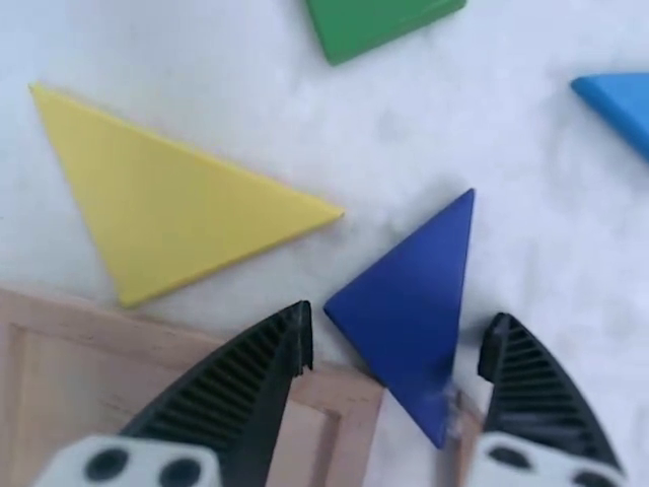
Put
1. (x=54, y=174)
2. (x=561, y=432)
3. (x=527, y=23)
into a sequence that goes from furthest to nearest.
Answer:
(x=54, y=174) > (x=527, y=23) > (x=561, y=432)

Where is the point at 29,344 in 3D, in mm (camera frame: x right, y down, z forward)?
(-99, 37, 159)

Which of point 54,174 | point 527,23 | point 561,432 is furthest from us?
point 54,174

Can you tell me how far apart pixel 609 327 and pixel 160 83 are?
0.149 m

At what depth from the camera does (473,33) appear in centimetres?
12.4

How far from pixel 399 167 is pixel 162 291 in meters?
0.084

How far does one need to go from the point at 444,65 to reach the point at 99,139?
10.6 centimetres

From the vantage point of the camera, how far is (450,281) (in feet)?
0.425

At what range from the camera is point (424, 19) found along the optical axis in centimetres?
12.1

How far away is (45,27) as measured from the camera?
146 mm

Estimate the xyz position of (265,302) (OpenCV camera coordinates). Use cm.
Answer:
(-1.7, 2.1, 14.5)

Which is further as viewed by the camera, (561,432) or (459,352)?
(459,352)

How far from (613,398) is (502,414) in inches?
2.55

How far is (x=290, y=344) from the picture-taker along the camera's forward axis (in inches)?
4.51

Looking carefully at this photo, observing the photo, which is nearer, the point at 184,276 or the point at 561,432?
the point at 561,432

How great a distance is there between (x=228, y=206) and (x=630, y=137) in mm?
110

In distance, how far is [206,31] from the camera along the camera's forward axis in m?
0.138

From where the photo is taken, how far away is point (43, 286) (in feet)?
0.507

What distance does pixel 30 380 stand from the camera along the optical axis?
16.1 centimetres

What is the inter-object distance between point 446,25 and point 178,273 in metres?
0.107

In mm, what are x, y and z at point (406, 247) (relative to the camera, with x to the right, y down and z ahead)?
(25, 3, 130)

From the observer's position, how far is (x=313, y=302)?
143 millimetres
